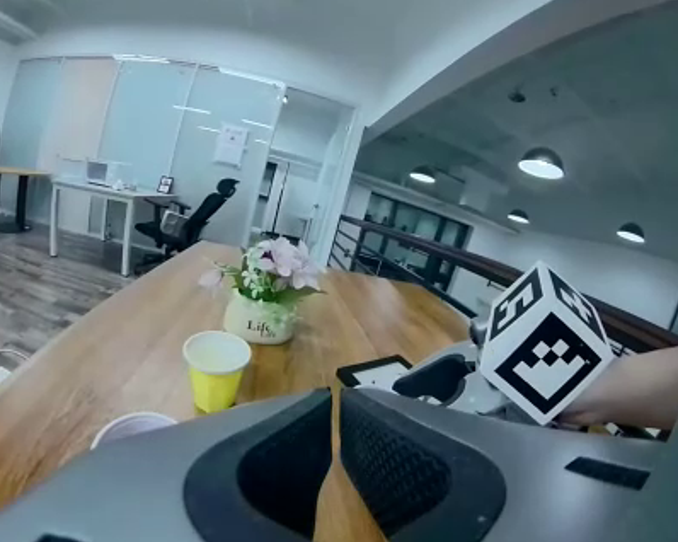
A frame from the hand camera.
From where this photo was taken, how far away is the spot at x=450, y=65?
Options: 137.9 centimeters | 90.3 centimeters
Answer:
137.9 centimeters
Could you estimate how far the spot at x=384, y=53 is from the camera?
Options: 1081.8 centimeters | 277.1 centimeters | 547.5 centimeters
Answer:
277.1 centimeters
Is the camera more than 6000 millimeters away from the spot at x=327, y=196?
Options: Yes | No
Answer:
No
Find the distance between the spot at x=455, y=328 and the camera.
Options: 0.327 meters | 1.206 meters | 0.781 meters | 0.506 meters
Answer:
0.781 meters
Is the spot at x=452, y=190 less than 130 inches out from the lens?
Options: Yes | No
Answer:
No
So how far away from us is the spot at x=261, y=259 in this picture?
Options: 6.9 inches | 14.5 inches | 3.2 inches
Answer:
14.5 inches
